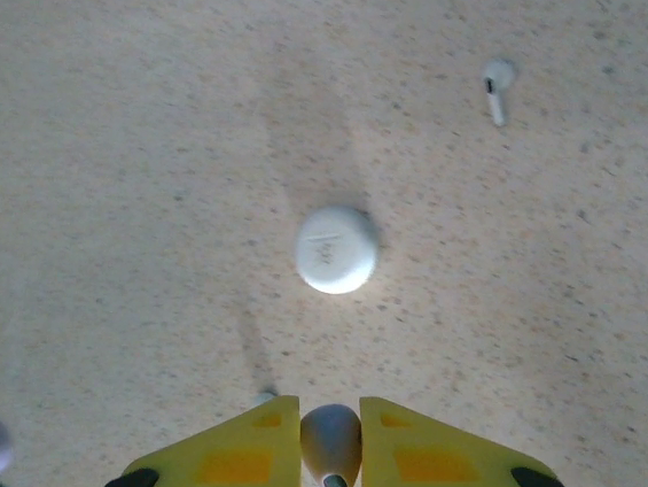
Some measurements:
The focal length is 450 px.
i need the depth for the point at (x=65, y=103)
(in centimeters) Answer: 38.6 centimeters.
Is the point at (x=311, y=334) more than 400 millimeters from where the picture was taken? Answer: No.
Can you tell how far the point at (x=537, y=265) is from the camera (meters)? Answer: 0.219 meters.
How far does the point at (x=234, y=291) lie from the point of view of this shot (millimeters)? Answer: 300 millimeters.
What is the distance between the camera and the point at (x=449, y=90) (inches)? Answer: 9.5 inches.
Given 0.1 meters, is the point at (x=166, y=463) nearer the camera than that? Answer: Yes.
